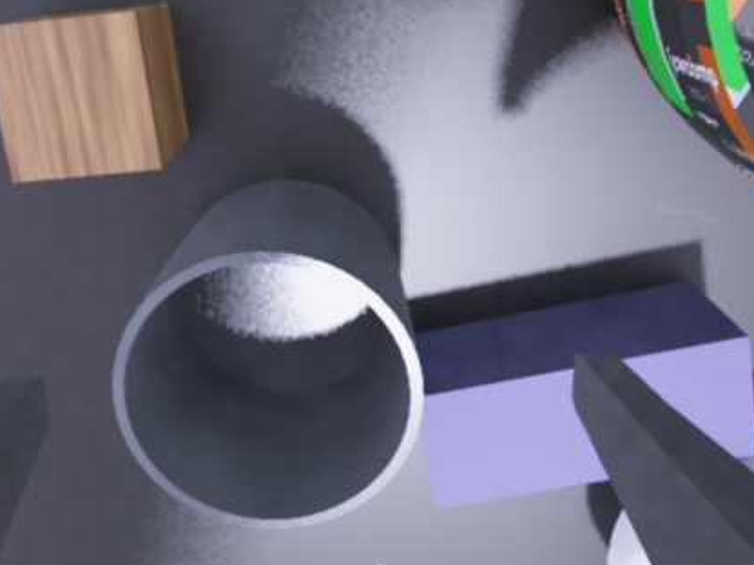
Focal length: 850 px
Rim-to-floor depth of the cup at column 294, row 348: 4.8 centimetres
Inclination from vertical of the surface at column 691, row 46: 1 degree
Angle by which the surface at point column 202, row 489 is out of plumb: 0 degrees
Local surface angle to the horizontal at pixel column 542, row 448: 0 degrees
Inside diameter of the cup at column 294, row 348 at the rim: 5.0 centimetres
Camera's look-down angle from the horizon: 69 degrees
